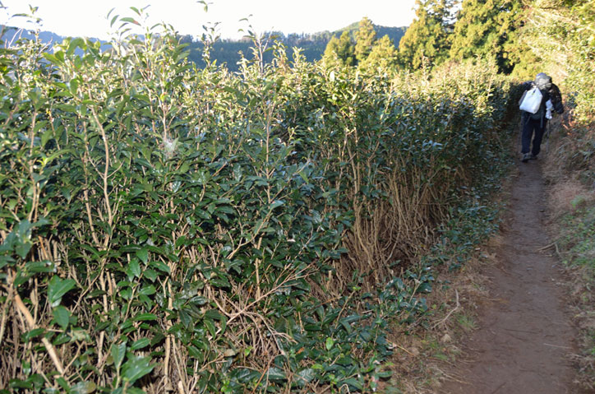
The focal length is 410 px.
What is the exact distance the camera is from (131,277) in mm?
1723

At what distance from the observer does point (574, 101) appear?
9.90m

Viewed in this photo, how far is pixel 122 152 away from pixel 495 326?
3279mm

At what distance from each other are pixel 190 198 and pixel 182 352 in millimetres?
811

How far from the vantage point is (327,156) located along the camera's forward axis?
11.1ft

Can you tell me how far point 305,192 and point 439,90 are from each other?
4.00 meters

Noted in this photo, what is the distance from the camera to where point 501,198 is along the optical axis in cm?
709

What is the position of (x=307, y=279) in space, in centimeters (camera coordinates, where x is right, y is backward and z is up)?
(7, -299, -60)

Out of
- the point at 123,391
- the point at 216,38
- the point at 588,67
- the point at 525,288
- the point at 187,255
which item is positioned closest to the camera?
the point at 123,391

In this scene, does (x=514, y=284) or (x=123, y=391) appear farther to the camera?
(x=514, y=284)

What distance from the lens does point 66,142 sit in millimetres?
1787

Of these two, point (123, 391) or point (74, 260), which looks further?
point (74, 260)

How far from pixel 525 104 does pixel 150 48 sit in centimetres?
948

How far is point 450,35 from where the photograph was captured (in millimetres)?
38688

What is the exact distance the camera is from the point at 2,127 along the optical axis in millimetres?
1443

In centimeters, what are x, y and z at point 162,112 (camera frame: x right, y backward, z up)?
(-67, -204, 42)

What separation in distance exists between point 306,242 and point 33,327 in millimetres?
1475

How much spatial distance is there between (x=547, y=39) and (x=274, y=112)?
10612mm

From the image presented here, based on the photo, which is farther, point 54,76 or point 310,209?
point 310,209

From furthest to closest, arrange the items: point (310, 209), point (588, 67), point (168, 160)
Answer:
point (588, 67)
point (310, 209)
point (168, 160)

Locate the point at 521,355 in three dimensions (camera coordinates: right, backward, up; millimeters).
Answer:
(1692, -3105, -1198)

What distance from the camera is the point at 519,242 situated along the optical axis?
543 cm

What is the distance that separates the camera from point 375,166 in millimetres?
3697
